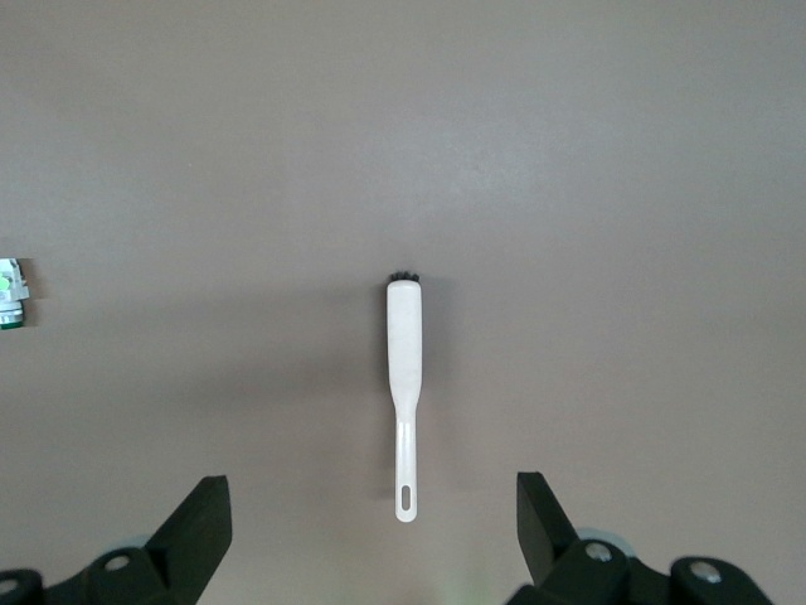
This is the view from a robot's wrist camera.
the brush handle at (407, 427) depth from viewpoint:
22.2 inches
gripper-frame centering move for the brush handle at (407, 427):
right 0.6 inches; down 5.1 inches
